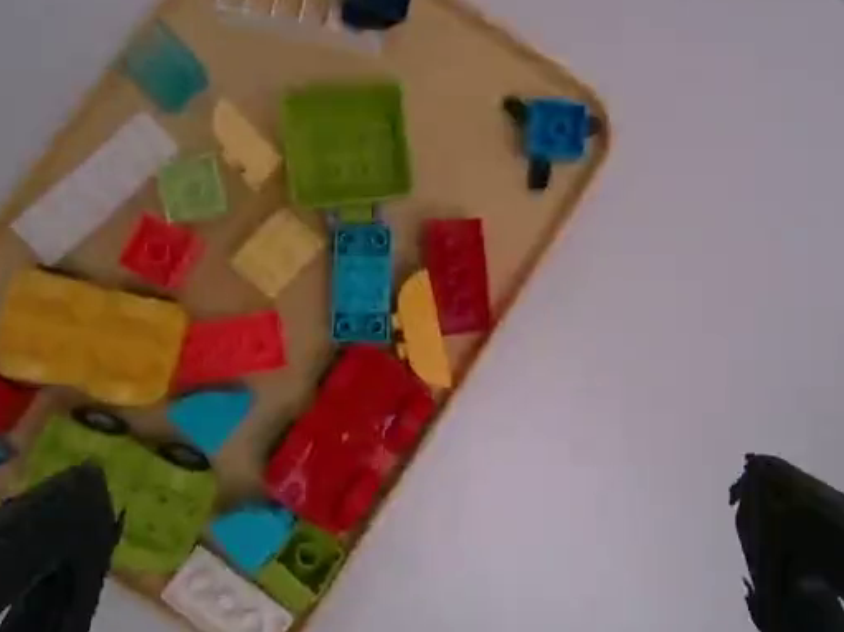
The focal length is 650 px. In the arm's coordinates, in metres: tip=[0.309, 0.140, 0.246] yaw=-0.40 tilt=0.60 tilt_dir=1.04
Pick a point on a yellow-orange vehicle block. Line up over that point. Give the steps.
Yellow-orange vehicle block: pixel (85, 337)
Spot straight below the gripper: (387, 388)
Gap right in the image ~ -0.159 m
Gap up in the image ~ 0.027 m
Image right, in the arm's axes = (cos(yaw), sin(yaw)) = (cos(-0.40), sin(-0.40)) = (0.921, -0.389)
Image up, in the arm's axes = (-sin(yaw), cos(yaw)) = (0.389, 0.921)
Move = gap right * image right + gap up * image up = -0.159 * (0.921, -0.389) + 0.027 * (0.389, 0.921) = (-0.136, 0.087) m
New position = tip + move = (0.309, 0.140) + (-0.136, 0.087) = (0.173, 0.227) m
Length of the move = sqrt((-0.136)**2 + 0.087**2) = 0.161 m
Lined up to begin with (within 0.02 m)? 0.161 >= 0.02, so no
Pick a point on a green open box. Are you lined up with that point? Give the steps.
Green open box: pixel (346, 146)
Spot straight below the gripper: (387, 388)
Gap right in the image ~ -0.023 m
Gap up in the image ~ 0.129 m
Image right, in the arm's axes = (cos(yaw), sin(yaw)) = (cos(-0.40), sin(-0.40)) = (0.921, -0.389)
Image up, in the arm's axes = (-sin(yaw), cos(yaw)) = (0.389, 0.921)
Move = gap right * image right + gap up * image up = -0.023 * (0.921, -0.389) + 0.129 * (0.389, 0.921) = (0.029, 0.128) m
New position = tip + move = (0.309, 0.140) + (0.029, 0.128) = (0.338, 0.268) m
Length of the move = sqrt(0.029**2 + 0.128**2) = 0.131 m
Lined up (within 0.02 m)? 0.131 >= 0.02, so no
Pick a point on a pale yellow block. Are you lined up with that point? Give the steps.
Pale yellow block: pixel (278, 251)
Spot straight below the gripper: (387, 388)
Gap right in the image ~ -0.060 m
Gap up in the image ~ 0.073 m
Image right, in the arm's axes = (cos(yaw), sin(yaw)) = (cos(-0.40), sin(-0.40)) = (0.921, -0.389)
Image up, in the arm's axes = (-sin(yaw), cos(yaw)) = (0.389, 0.921)
Move = gap right * image right + gap up * image up = -0.060 * (0.921, -0.389) + 0.073 * (0.389, 0.921) = (-0.027, 0.091) m
New position = tip + move = (0.309, 0.140) + (-0.027, 0.091) = (0.282, 0.231) m
Length of the move = sqrt((-0.027)**2 + 0.091**2) = 0.095 m
Lined up (within 0.02 m)? 0.095 >= 0.02, so no
